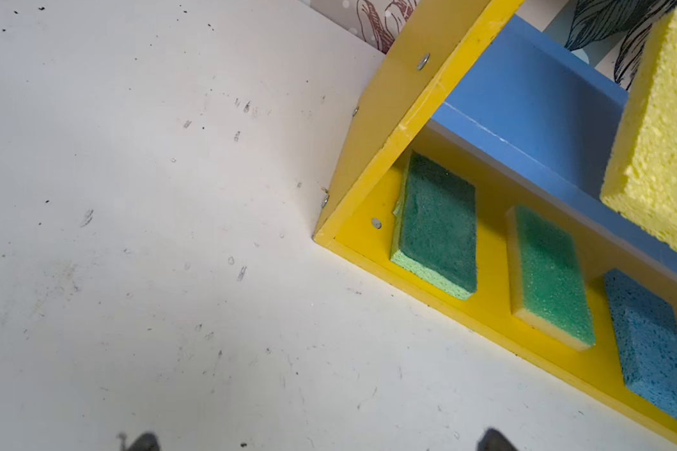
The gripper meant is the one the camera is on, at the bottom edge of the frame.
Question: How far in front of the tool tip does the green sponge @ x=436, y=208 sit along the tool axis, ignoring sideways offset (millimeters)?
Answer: 259 millimeters more.

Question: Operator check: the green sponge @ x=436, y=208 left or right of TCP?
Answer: Right.

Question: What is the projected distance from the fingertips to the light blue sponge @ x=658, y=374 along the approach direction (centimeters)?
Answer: 21 centimeters.

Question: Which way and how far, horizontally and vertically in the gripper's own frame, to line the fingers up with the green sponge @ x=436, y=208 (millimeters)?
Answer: To line the gripper up with the green sponge @ x=436, y=208 in its own frame, it should move 101 millimeters to the right and 78 millimeters down.

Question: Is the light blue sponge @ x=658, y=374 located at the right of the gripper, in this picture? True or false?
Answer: true

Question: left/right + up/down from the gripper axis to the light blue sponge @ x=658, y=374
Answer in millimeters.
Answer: Move the gripper 297 millimeters to the right and 204 millimeters down.

